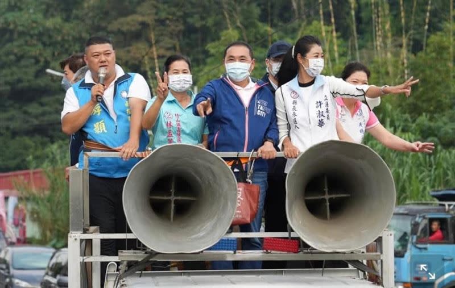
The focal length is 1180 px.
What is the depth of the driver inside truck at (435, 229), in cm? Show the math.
Opposite edges: (436, 219), (436, 241)
Physical size ≈ 38.8 cm
Apparent size = 241 - 219 = 22 px
Distance = focal length * physical size / apparent size = 1180 * 38.8 / 22 = 2081.1 cm
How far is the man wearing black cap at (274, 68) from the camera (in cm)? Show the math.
Opposite edges: (287, 42), (271, 90)
Physical size ≈ 37.2 cm
Apparent size = sqrt((287 - 271)^2 + (90 - 42)^2) = 51 px
Distance = focal length * physical size / apparent size = 1180 * 37.2 / 51 = 860.7 cm
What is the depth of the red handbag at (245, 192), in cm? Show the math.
Opposite edges: (249, 159), (245, 224)
Physical size ≈ 38.0 cm
Apparent size = sqrt((249 - 245)^2 + (224 - 159)^2) = 65 px
Distance = focal length * physical size / apparent size = 1180 * 38.0 / 65 = 689.8 cm
